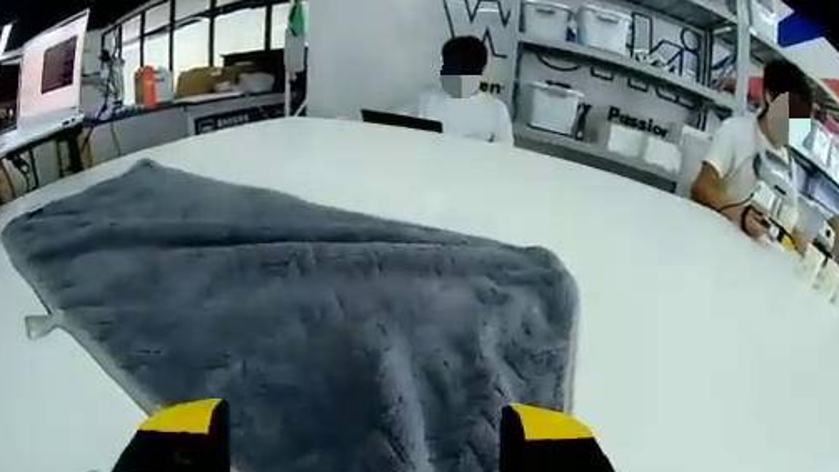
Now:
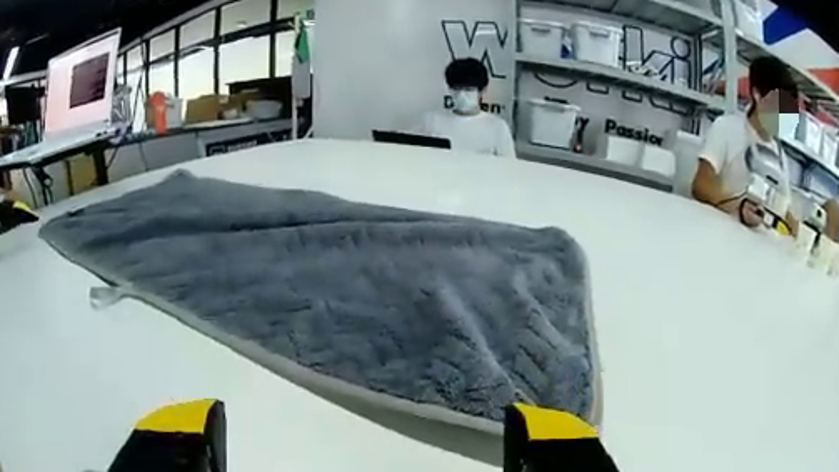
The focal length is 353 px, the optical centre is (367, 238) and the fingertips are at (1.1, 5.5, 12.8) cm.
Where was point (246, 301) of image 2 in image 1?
[161, 351]
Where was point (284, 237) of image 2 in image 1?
[221, 260]
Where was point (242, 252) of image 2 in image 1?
[177, 278]
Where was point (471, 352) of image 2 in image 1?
[394, 460]
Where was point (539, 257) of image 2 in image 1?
[521, 293]
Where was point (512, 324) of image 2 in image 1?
[467, 404]
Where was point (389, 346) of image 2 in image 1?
[306, 432]
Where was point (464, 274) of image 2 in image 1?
[424, 318]
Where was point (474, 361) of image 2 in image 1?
out of view
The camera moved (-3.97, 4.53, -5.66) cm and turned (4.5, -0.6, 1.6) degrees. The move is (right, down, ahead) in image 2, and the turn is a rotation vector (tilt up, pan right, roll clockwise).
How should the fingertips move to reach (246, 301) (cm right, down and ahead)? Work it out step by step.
In image 1: (161, 351)
Lens distortion: too large to triangulate
Depth by eye ≈ 25.2 cm
Right of the camera ≈ -9.1 cm
Down from the camera ≈ 4.7 cm
From the fingertips = (right, down, depth) - fingertips = (-9.1, 4.7, 25.2) - (1.1, 5.5, 12.8) = (-10.2, -0.8, 12.4) cm
Between the fingers? no
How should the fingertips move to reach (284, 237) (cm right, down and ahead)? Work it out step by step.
In image 1: (221, 260)
Lens distortion: too large to triangulate
Depth by eye ≈ 33.7 cm
Right of the camera ≈ -8.1 cm
Down from the camera ≈ -0.1 cm
From the fingertips = (right, down, depth) - fingertips = (-8.1, -0.1, 33.7) - (1.1, 5.5, 12.8) = (-9.2, -5.6, 20.9) cm
Between the fingers? no
